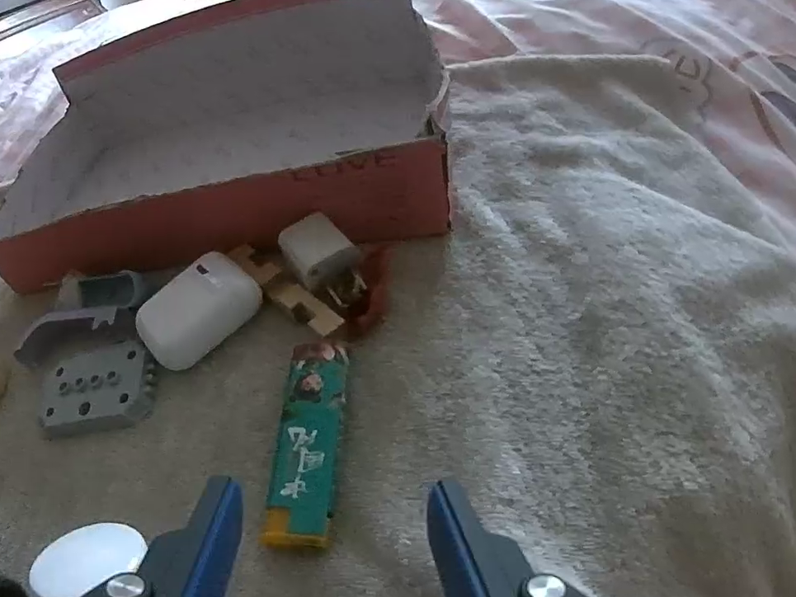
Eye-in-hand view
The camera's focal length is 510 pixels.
**Question:** Is the white case at (212, 298) more than 2 centimeters wide? Return a boolean.
**Answer:** True

**Question:** Is the white plug at (317, 252) too wide for gripper fingers that max out at 6.3 centimeters? Return a boolean.
**Answer:** False

**Question:** Keeping the camera still, which direction would the white case at (212, 298) have to move to be centred left-to-right in the image? Answer left or right.
**Answer:** Right

**Question:** Relative to the white plug at (317, 252), how far left/right, up/down and forward/back is the white case at (212, 298), using the camera's directions? Roughly is fine.
**Answer:** Left 4 centimeters, down 2 centimeters, forward 1 centimeter

